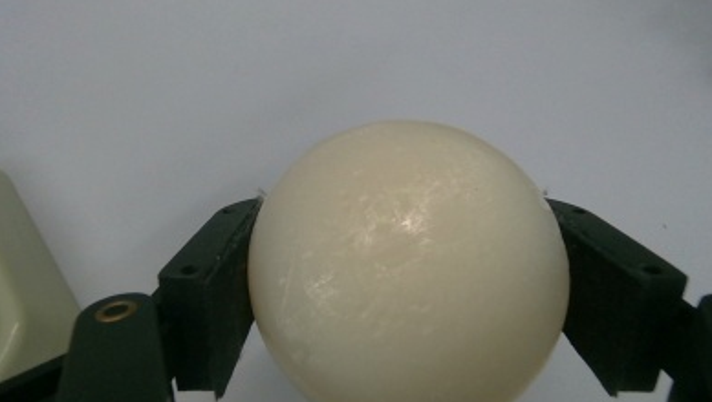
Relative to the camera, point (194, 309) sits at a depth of 67 mm.
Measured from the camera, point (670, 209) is 178 mm away.
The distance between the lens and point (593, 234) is 80 mm.
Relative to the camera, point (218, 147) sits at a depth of 191 mm.
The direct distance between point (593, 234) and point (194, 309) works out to 77 mm.
